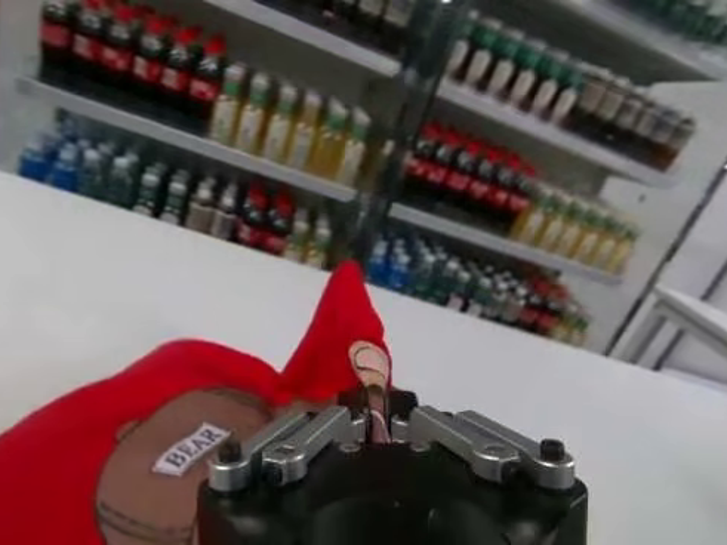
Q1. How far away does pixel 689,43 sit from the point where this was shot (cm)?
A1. ~144.7 centimetres

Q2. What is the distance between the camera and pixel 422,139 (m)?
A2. ~1.396 metres

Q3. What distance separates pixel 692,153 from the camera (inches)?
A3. ~61.2 inches

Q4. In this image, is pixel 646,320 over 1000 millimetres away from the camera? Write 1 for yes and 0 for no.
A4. 1

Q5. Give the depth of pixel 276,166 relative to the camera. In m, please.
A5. ~1.313 metres

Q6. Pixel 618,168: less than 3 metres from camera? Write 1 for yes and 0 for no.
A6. 1

